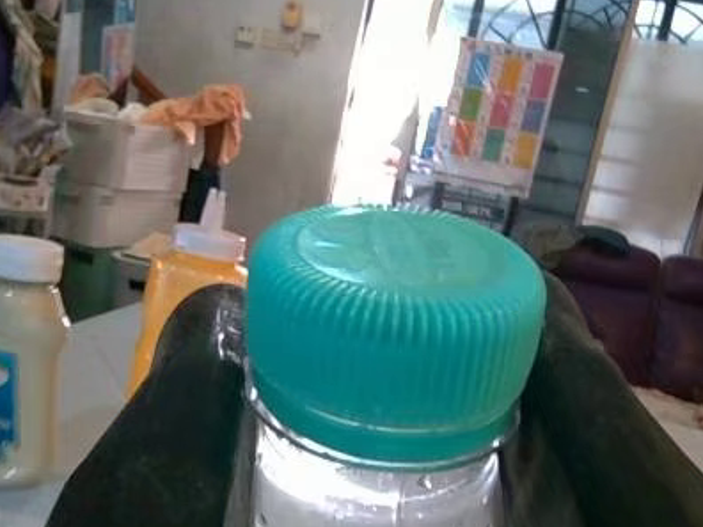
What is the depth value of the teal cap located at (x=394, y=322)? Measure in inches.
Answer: 2.5 in
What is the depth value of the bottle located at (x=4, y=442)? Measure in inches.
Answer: 15.1 in
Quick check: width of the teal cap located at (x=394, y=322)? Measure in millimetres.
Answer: 28 mm
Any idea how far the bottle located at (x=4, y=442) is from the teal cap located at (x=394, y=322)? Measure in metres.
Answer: 0.371 m
